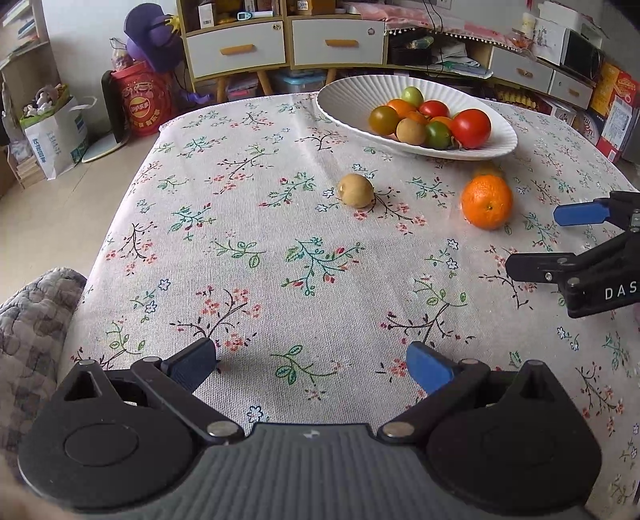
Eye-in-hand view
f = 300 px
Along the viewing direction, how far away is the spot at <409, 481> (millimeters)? 44mm
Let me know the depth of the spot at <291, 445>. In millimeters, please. 55mm
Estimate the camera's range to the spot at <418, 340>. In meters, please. 0.154m
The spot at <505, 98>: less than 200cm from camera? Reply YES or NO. YES
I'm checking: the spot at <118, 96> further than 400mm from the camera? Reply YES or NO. YES
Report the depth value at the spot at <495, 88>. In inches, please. 41.9in
